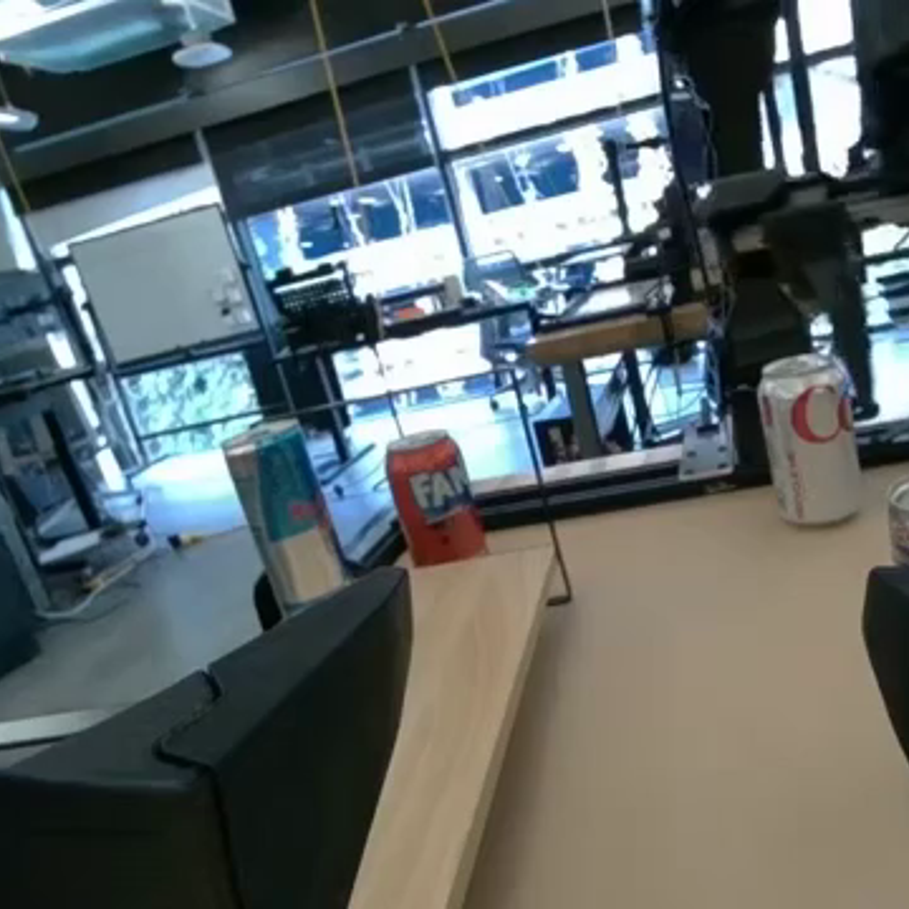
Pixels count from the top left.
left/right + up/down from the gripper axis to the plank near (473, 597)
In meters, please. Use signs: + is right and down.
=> -0.07, 0.21
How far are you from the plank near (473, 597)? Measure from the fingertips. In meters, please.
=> 0.45
